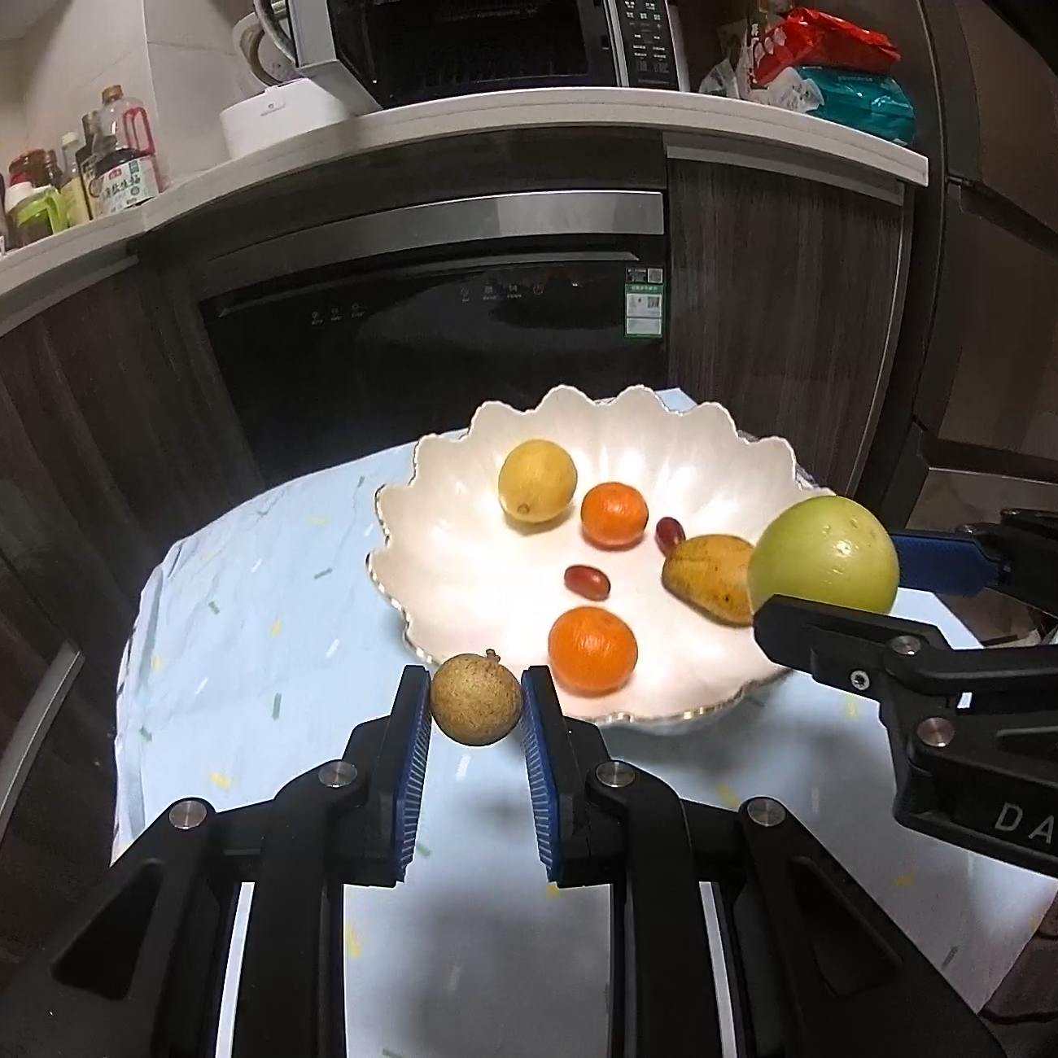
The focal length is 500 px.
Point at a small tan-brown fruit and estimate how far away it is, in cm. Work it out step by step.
Location: (475, 697)
Edge pixels: (468, 652), (483, 746)
Apparent span = √((483 - 468)² + (746 - 652)²) = 95 px
Physical span ≈ 2.2 cm
Distance from the camera = focal length · physical span / apparent span = 500 · 2.2 / 95 = 11.6 cm
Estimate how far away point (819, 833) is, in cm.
17.2
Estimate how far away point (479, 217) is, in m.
0.437
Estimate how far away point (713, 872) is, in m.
0.061
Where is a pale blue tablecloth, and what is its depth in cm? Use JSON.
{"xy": [253, 602], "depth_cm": 33.7}
